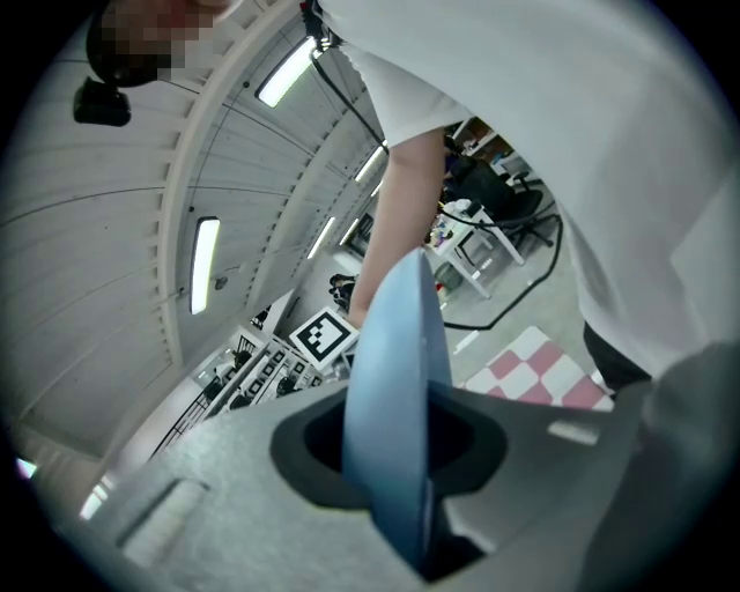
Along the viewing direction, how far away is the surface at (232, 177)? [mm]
1319 millimetres, roughly.
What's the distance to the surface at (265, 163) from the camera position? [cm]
It's 159.4 centimetres away.
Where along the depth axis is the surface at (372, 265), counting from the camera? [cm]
The camera is 23.7 centimetres from the surface at (372, 265).
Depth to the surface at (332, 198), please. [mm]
3892 millimetres, roughly.
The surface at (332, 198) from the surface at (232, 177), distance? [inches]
Close to 111.4 inches.
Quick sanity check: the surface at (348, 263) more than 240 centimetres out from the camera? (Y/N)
Y.
